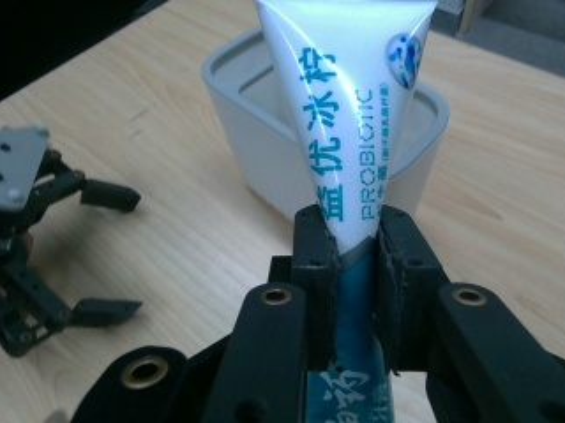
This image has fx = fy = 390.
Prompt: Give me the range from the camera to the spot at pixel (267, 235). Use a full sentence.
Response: The camera sees the spot at pixel (267, 235) at a depth of 304 millimeters.

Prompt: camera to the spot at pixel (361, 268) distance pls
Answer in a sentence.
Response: The distance from the camera to the spot at pixel (361, 268) comes out to 90 millimeters.

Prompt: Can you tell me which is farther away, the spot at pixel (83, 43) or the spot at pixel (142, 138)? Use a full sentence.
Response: Given the spot at pixel (83, 43) and the spot at pixel (142, 138), the farther one from the lens is the spot at pixel (83, 43).

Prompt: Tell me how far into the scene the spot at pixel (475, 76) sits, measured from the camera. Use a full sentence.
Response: The estimated depth of the spot at pixel (475, 76) from the camera is 371 millimeters.

